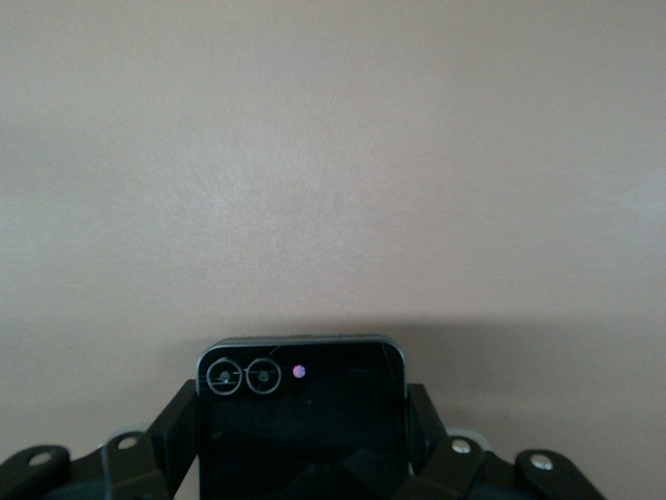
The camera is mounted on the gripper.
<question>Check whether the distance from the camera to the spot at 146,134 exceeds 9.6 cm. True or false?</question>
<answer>True.</answer>
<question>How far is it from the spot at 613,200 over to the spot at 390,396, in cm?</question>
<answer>They're about 14.2 cm apart.</answer>
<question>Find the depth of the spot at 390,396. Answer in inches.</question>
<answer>Close to 5.6 in.</answer>
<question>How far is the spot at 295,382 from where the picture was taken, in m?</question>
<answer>The depth is 0.142 m.</answer>
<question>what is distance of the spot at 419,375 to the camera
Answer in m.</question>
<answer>That's 0.186 m.</answer>
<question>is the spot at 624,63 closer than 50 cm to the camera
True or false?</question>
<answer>True.</answer>
